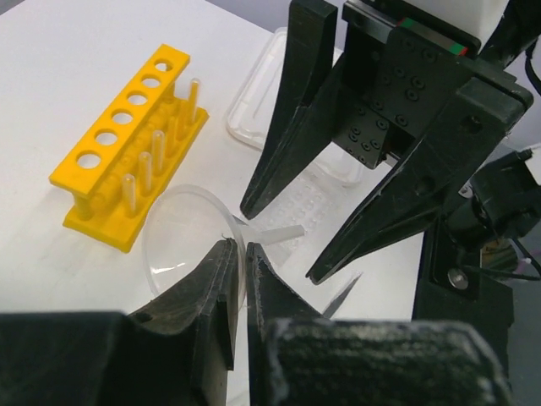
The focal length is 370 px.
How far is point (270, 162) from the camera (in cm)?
20.3
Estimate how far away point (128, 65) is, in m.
0.546
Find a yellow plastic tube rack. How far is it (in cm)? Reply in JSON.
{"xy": [111, 194], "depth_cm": 42.1}
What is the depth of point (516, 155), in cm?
41.6
